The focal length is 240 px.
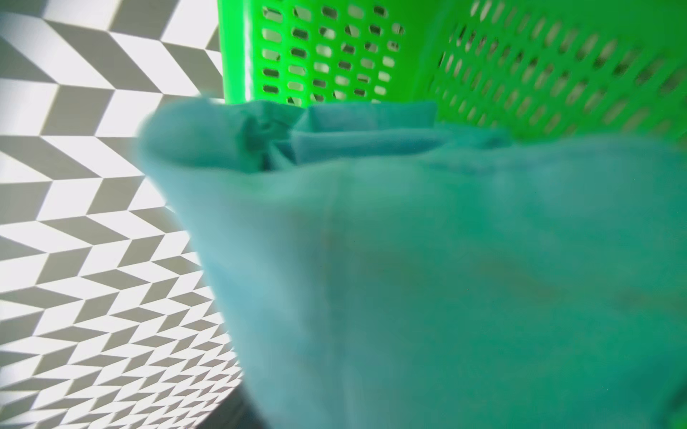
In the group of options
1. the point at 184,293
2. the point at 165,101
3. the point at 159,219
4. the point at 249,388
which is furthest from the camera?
the point at 184,293

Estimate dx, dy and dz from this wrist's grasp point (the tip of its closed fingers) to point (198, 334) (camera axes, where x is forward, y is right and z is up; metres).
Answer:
(0.186, -0.188, -0.072)

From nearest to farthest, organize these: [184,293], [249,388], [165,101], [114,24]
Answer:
1. [249,388]
2. [114,24]
3. [165,101]
4. [184,293]

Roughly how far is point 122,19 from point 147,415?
423 mm

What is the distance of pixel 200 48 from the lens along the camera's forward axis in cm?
13.3

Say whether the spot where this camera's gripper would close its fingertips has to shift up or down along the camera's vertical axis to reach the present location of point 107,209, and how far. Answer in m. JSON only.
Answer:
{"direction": "up", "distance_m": 0.059}

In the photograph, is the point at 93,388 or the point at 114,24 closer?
the point at 114,24

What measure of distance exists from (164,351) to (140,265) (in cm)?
13.0

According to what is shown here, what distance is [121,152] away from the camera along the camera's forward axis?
0.145 m

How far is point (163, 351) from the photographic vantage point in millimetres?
266

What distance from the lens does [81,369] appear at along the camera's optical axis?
22.3 cm

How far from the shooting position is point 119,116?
134 millimetres

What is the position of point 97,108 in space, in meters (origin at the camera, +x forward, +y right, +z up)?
(0.127, -0.137, 0.056)

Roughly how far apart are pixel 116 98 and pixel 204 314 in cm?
21.2

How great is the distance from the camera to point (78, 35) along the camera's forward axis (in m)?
0.108

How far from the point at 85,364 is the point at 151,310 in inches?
2.88

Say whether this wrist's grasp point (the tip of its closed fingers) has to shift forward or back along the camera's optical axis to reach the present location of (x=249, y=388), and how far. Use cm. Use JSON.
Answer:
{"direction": "back", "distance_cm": 1.9}

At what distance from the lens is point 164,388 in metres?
0.305

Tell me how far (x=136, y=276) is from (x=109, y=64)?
0.499ft

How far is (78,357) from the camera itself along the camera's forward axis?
0.215m

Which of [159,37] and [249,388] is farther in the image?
[159,37]

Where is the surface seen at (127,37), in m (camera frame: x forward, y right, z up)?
(0.116, -0.110, 0.083)

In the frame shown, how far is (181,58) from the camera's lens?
5.18 inches

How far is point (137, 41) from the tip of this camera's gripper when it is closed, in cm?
17.7

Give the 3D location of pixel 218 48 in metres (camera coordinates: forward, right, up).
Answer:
(0.136, -0.078, 0.092)

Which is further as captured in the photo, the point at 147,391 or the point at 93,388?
the point at 147,391

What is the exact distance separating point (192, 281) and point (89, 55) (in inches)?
6.99
